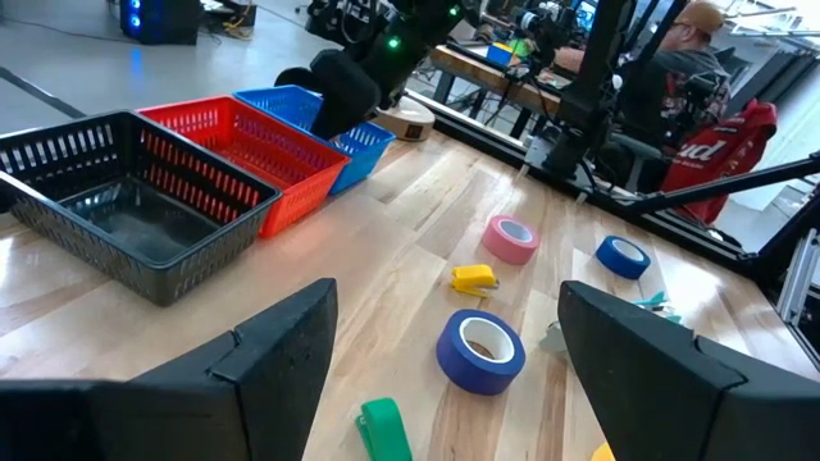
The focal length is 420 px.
### After turning the picture upside down, would the blue tape roll located at column 479, row 373 end up nearer the bottom edge than the pink tape roll located at column 510, row 241?
no

### Suppose we store range-from-camera for the blue tape roll located at column 479, row 373 and the pink tape roll located at column 510, row 241. Which gets the minimum of the two ranges, the blue tape roll located at column 479, row 373 or the pink tape roll located at column 510, row 241?
the blue tape roll

### When handing tools across in bottom-to-top image order, which of the pink tape roll located at column 510, row 241 or the blue tape roll located at column 479, row 373 passes over last?
the pink tape roll

### At a constant speed, which of the blue tape roll located at column 479, row 373 or the pink tape roll located at column 510, row 241 would the camera reach sooner if heading straight for it?
the blue tape roll

